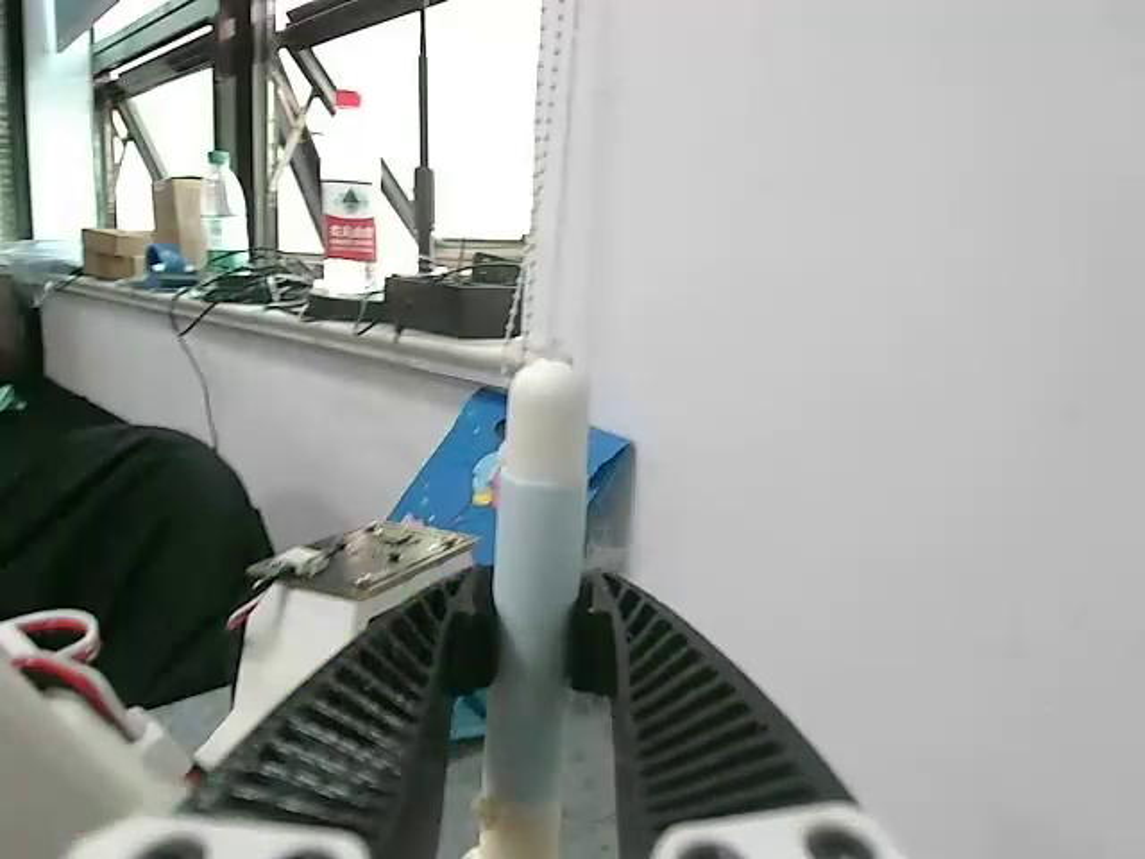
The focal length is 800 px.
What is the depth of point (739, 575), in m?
0.569
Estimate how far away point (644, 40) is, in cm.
58.4
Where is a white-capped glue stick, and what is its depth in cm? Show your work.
Location: (539, 564)
Edges: (497, 607), (568, 613)
Apparent span = √((568 − 497)² + (613 − 607)²) = 71 px
Physical span ≈ 1.1 cm
Depth = focal length × physical span ÷ apparent span = 800 × 1.1 ÷ 71 = 12.4 cm
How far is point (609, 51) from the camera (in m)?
0.607
